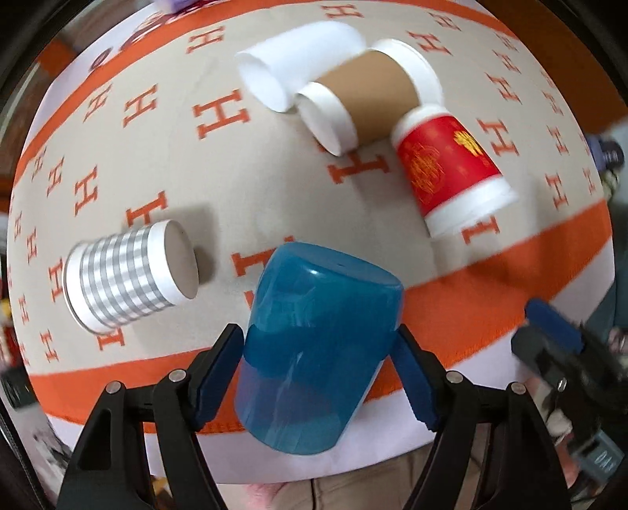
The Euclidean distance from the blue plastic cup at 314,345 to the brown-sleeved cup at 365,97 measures 5.1 inches.
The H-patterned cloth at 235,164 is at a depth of 6.4 inches.
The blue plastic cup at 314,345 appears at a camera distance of 3.3 inches.
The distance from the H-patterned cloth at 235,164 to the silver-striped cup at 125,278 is 4.4 inches.
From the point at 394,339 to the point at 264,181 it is 5.2 inches.
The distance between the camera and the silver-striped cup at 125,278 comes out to 4.4 inches.
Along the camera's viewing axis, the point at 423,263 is 6.4 inches out.
